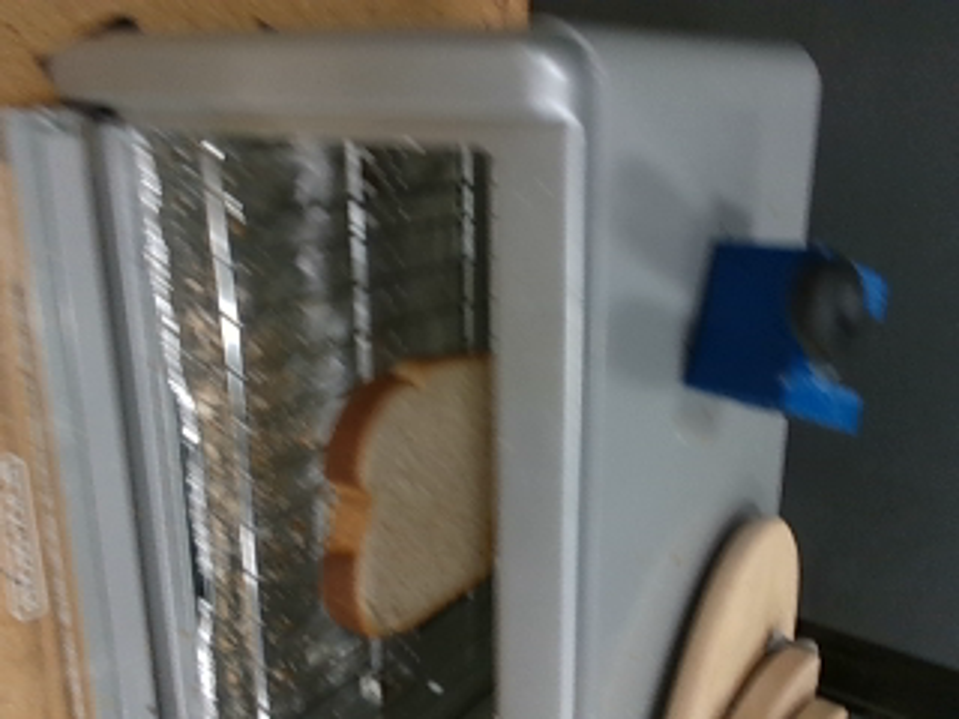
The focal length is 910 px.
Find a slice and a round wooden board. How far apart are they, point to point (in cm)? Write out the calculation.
Slice: pixel (412, 444), depth ~ 35.3 cm
Round wooden board: pixel (750, 597), depth ~ 35.4 cm
Gap in the image plane ~ 14.3 cm
Depth gap = 35.4 - 35.3 = 0.1 cm
Total distance = sqrt(gap in the image plane**2 + depth gap**2) = sqrt(14.3**2 + 0.1**2) = 14.3 cm
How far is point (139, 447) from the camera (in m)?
0.337
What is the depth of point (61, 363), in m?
0.319
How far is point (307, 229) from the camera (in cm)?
39.3
